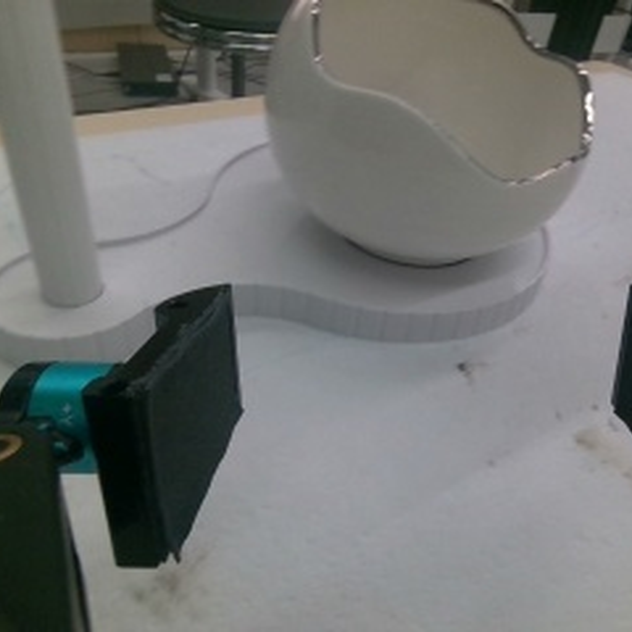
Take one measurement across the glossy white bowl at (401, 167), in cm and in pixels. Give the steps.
Physical size ≈ 13.0 cm
Edge pixels: (269, 132), (591, 132)
Size in the image = 591 - 269 = 322 px
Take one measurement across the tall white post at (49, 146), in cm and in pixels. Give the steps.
Physical size ≈ 1.9 cm
Edge pixels: (8, 156), (75, 140)
Size in the image = √((75 - 8)² + (156 - 140)²) = 69 px
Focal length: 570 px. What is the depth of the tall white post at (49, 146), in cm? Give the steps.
Depth = focal length · physical size / size in the image = 570 · 1.9 / 69 = 15.7 cm
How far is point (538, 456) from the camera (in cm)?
19.4
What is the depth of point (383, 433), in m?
0.192
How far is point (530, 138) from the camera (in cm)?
26.8
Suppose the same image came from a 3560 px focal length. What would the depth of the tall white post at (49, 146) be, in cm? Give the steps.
Depth = focal length · physical size / size in the image = 3560 · 1.9 / 69 = 98.0 cm
